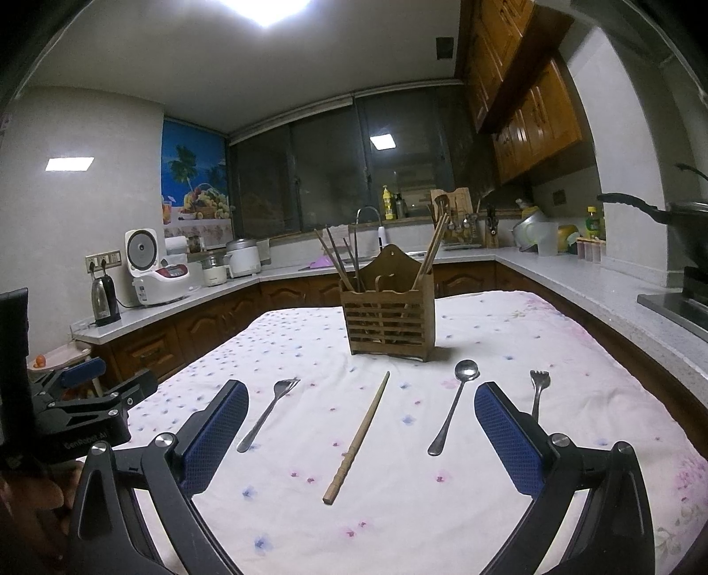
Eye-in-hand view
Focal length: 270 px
The extra depth of the wooden chopstick at [357, 436] over the floral tablecloth at [443, 509] is 10.9 centimetres.
The extra depth of the wooden slatted utensil holder at [390, 316] over the spoon at [454, 405] is 13.9 centimetres.
The extra depth of the surface at [210, 106] over the surface at [524, 508] is 141.6 centimetres.
The camera sees the fork at [263, 417] at a depth of 31.7 centimetres.
